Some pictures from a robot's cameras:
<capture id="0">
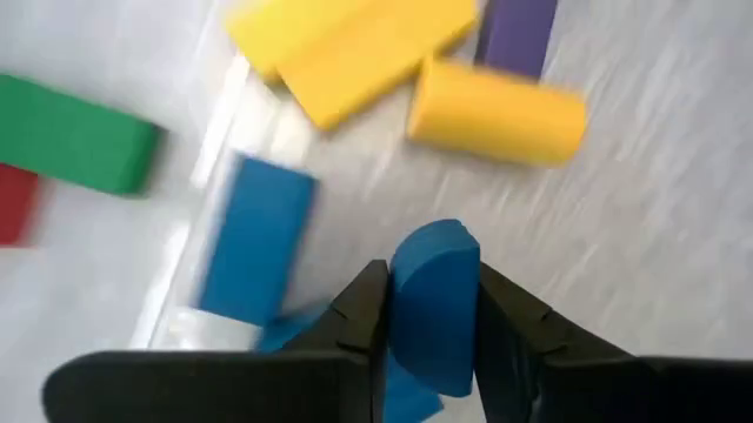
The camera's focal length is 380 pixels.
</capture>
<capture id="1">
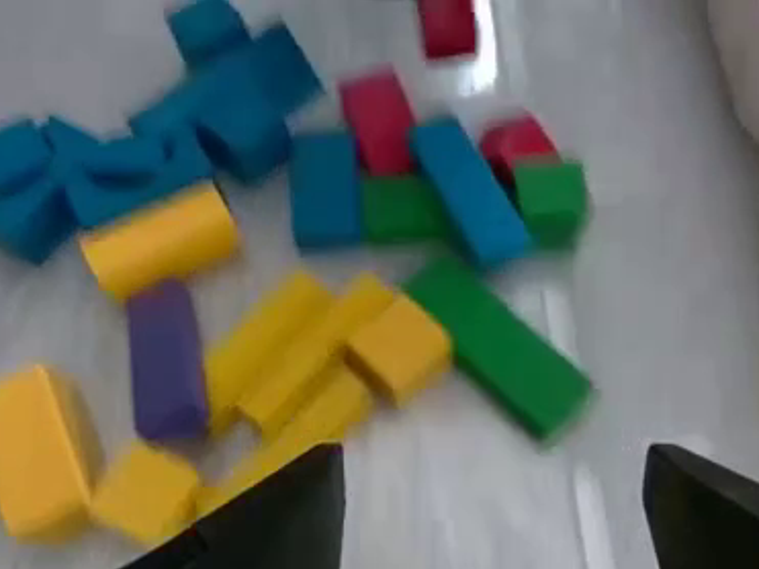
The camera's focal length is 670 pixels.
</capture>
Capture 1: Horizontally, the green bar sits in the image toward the right.
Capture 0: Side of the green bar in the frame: left.
